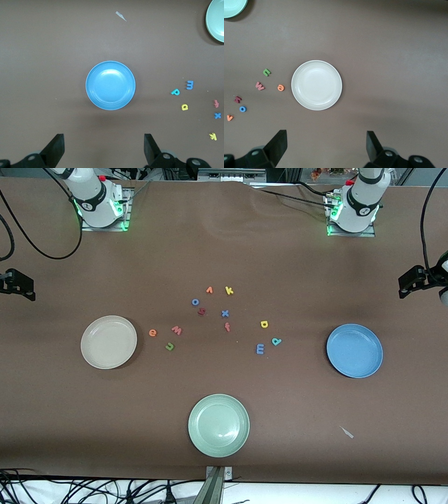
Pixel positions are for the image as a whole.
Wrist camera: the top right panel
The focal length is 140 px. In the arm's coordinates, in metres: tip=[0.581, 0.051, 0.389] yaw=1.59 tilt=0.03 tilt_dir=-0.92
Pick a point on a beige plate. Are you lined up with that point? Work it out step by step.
Beige plate: pixel (317, 85)
Where the gripper would land: (335, 86)
Error right in the image ≈ -0.073 m
Error up in the image ≈ 0.006 m
Image right, in the arm's axes = (cos(yaw), sin(yaw)) = (cos(1.59), sin(1.59)) = (-0.019, 1.000)
Image up, in the arm's axes = (-sin(yaw), cos(yaw)) = (-1.000, -0.019)
Move = error right × image right + error up × image up = -0.073 × (-0.019, 1.000) + 0.006 × (-1.000, -0.019) = (-0.005, -0.073) m
Target = tip + move = (0.581, 0.051) + (-0.005, -0.073) = (0.576, -0.022) m
Distance to move = √((-0.005)² + (-0.073)²) = 0.073 m
Lined up (within 0.02 m)? 0.073 ≥ 0.02, so no
